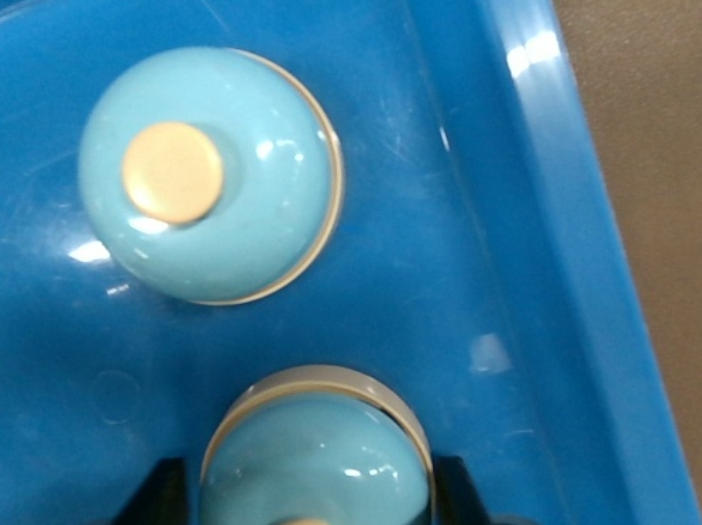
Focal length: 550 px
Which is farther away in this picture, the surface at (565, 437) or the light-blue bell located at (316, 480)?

The surface at (565, 437)

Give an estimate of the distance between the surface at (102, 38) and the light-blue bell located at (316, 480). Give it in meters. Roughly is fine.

0.13 meters

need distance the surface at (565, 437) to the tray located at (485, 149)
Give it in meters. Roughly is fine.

0.08 meters

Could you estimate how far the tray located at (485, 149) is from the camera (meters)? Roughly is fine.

0.13 meters

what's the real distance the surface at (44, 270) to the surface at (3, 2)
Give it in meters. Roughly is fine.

0.07 meters

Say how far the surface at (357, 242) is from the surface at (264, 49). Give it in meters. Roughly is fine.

0.06 meters

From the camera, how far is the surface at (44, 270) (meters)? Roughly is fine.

0.15 meters

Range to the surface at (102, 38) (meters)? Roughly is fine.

0.15 meters

